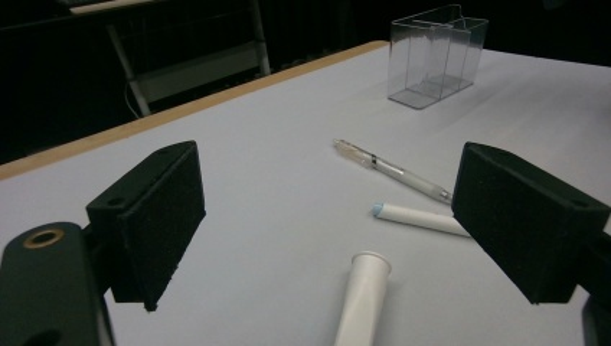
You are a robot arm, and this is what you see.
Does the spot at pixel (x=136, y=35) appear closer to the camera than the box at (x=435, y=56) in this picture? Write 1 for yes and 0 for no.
0
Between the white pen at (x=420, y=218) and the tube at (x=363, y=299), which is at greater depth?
The white pen.
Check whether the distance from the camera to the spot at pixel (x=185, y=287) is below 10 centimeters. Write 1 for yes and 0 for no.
0
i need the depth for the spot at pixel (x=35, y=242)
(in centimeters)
I'd estimate 6.4 centimeters.
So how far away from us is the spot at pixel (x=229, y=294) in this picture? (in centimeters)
The camera is 21.9 centimeters from the spot at pixel (x=229, y=294).
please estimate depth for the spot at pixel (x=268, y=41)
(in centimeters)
Close to 238.6 centimeters.
